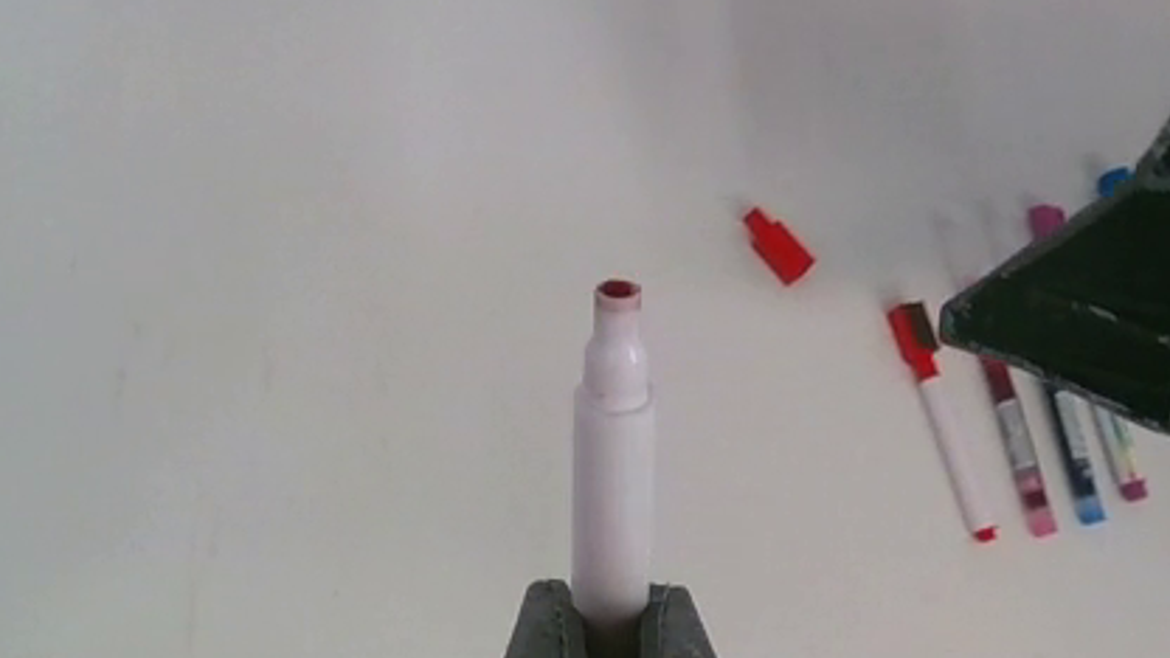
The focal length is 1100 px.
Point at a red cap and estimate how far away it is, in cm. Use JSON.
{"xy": [783, 254], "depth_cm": 45.3}
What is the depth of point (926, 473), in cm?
44.8
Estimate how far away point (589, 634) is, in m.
0.12
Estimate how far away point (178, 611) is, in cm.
35.9
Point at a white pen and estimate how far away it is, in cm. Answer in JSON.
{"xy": [614, 414], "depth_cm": 11.3}
